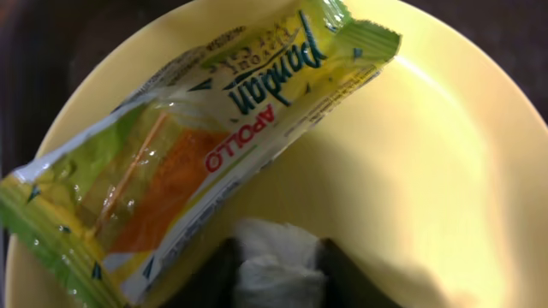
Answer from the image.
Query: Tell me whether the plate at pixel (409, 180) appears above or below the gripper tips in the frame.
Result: above
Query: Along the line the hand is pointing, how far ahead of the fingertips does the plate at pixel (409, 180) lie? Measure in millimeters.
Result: 31 mm
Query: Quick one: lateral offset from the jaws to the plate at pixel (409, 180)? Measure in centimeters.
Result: 5.8 cm to the right
